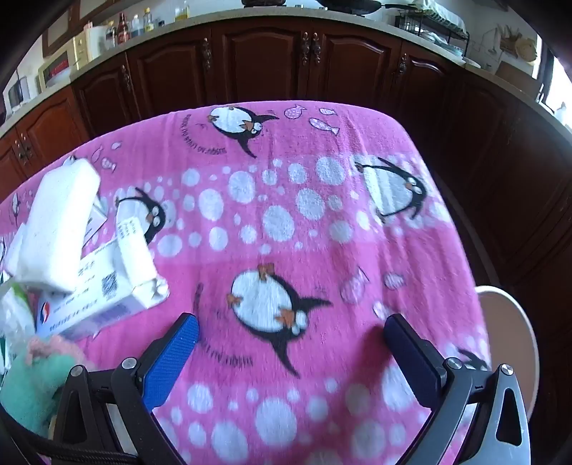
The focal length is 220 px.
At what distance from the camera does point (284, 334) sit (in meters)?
0.09

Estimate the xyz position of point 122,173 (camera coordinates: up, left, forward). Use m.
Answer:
(0.061, 0.126, 0.124)

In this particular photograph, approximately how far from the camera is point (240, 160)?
0.418ft

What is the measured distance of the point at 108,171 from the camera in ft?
0.40

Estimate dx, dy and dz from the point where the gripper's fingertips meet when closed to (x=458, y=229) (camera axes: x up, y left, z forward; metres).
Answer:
(0.158, -0.829, 0.707)

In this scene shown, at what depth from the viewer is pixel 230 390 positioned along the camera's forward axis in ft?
0.25

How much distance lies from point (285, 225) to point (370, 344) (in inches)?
2.82

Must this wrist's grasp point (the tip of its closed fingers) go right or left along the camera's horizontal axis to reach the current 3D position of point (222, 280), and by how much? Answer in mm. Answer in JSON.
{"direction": "left", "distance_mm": 33}

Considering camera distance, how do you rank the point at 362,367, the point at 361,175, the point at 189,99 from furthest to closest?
the point at 189,99, the point at 361,175, the point at 362,367

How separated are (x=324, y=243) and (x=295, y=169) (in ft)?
0.16

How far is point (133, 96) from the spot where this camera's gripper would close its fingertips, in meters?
1.18

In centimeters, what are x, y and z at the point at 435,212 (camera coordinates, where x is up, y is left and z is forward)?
(2.6, -9.1, 11.4)

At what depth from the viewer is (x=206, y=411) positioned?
0.07m

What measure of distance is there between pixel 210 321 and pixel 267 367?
0.109 ft

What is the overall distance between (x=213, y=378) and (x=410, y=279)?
0.10 meters

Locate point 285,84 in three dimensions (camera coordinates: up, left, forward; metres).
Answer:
(0.734, 0.014, 0.754)

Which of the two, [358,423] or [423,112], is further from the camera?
[423,112]

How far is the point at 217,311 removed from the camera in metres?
0.10

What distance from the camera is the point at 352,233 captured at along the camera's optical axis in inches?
4.33

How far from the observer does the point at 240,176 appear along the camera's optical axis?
124 millimetres

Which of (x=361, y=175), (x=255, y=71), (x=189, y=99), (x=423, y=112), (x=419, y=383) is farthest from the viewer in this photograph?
(x=423, y=112)

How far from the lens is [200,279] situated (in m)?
0.10

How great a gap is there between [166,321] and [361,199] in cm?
12.2

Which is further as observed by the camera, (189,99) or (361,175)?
(189,99)

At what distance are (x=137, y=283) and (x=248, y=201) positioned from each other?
74mm

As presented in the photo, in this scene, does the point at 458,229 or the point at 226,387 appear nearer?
the point at 226,387

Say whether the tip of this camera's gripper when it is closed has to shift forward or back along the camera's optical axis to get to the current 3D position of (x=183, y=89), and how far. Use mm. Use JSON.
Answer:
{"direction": "forward", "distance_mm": 564}
